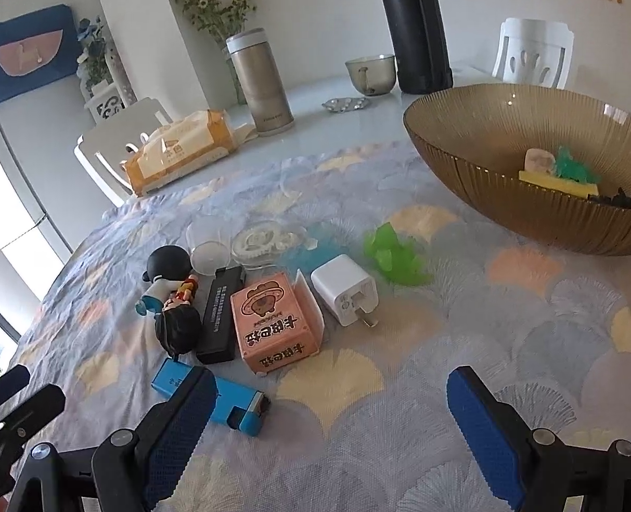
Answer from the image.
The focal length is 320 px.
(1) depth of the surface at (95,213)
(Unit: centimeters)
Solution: 100.2 cm.
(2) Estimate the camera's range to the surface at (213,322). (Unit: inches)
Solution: 7.8 in.
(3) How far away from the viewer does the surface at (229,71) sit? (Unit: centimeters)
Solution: 90.0 cm.
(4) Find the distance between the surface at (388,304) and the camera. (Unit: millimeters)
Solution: 187 mm.
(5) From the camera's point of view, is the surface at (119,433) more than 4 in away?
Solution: No.
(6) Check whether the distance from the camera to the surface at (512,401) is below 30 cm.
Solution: Yes.
